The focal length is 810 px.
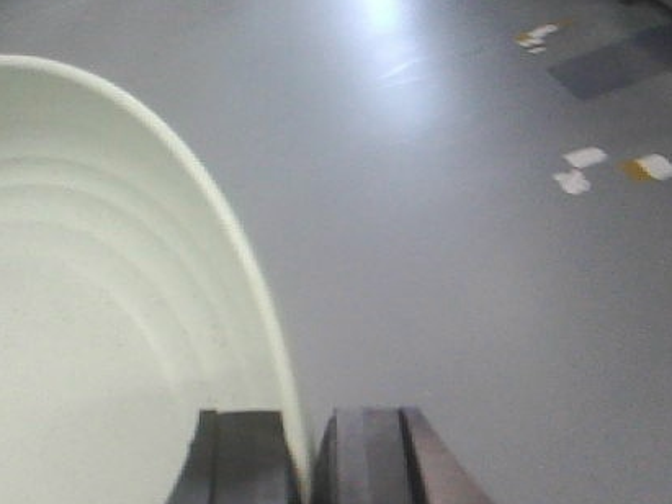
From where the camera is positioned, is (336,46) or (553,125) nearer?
(553,125)

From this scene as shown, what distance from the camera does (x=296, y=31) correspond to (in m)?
2.381

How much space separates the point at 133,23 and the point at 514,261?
5.914ft

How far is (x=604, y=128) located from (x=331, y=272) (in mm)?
637

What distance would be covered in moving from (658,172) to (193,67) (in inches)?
55.03

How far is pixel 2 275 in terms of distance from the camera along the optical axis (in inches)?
9.40

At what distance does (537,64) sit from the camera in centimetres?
191.6

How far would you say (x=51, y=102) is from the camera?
0.187 m

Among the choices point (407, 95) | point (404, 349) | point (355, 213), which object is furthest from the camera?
point (407, 95)

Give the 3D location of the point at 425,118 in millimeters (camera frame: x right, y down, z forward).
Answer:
(209, -311, 1891)

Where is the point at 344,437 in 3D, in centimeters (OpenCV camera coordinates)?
(0.1, 2.5, 10.9)

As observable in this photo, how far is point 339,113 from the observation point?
2010 millimetres

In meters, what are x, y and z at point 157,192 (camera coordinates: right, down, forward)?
(-0.041, -0.014, 0.184)

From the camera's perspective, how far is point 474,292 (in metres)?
1.468

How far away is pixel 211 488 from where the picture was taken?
0.323 feet

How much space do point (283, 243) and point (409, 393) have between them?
502 millimetres

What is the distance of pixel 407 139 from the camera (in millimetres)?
1853

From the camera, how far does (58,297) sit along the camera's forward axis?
231mm

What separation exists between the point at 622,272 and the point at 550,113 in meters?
0.498

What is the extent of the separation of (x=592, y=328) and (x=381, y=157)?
0.674m

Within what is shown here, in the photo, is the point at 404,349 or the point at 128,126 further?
the point at 404,349

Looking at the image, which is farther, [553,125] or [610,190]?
[553,125]

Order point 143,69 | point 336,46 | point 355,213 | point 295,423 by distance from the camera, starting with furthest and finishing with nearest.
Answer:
1. point 143,69
2. point 336,46
3. point 355,213
4. point 295,423
